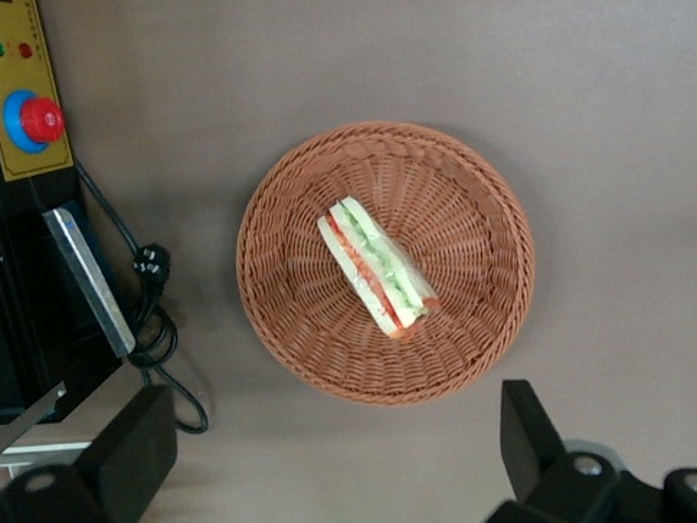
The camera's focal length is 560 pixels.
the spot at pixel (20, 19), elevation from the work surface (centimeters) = 4.6
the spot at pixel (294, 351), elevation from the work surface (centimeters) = 4.5
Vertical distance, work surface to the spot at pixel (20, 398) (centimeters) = 15.8
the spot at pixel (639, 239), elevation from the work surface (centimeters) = 0.0
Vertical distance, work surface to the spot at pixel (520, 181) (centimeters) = 0.0
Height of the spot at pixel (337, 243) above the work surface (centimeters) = 6.3
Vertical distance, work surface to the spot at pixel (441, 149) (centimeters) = 5.7
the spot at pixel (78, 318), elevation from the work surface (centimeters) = 6.8
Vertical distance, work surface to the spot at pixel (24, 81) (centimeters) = 6.2
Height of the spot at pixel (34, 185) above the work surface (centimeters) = 8.1
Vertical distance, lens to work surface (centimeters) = 57.8
